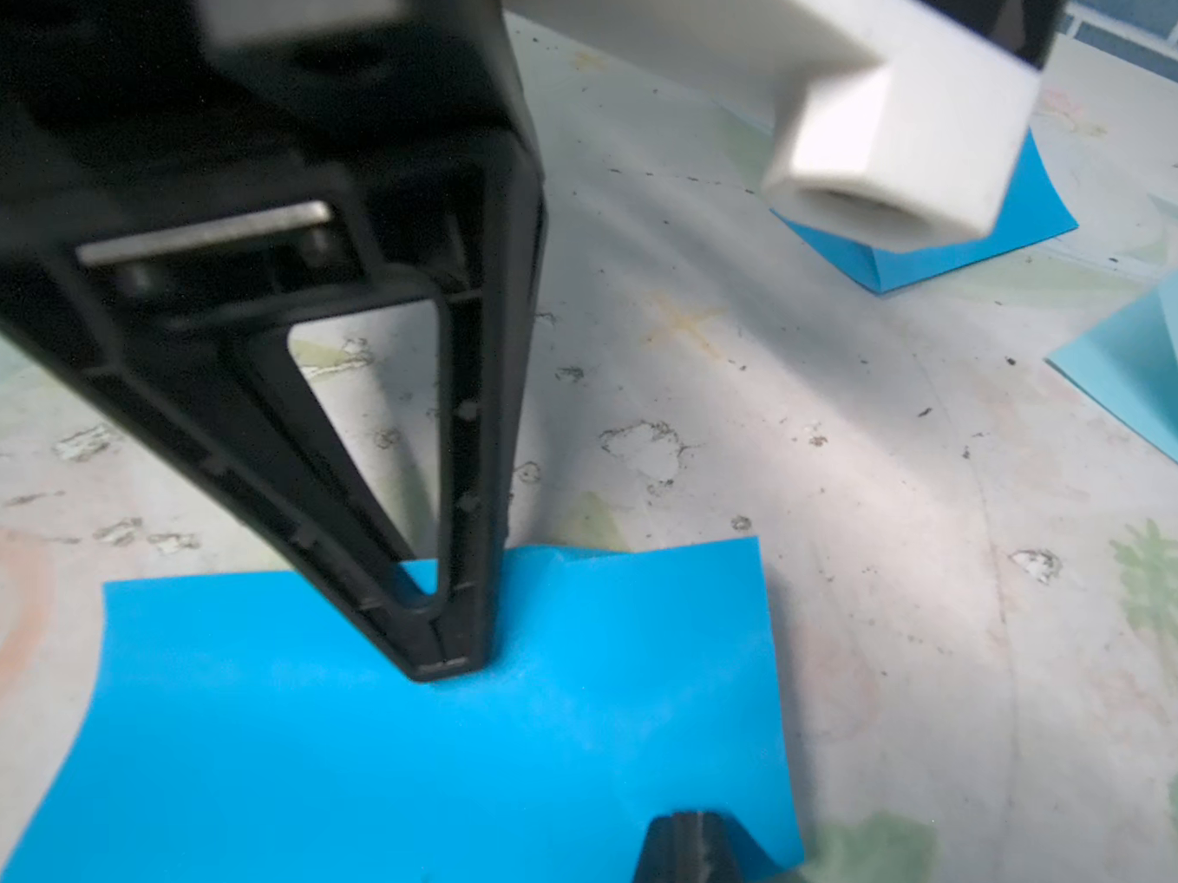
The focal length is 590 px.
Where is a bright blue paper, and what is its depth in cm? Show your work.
Pixel: (370, 775)
Edges: (44, 799), (780, 692)
Apparent span = sqrt((780 - 44)^2 + (799 - 692)^2) = 744 px
True span: about 12.4 cm
Distance = focal length * true span / apparent span = 590 * 12.4 / 744 = 9.8 cm
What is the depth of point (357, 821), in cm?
9.7
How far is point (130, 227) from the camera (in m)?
0.07
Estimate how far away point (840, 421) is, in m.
0.16
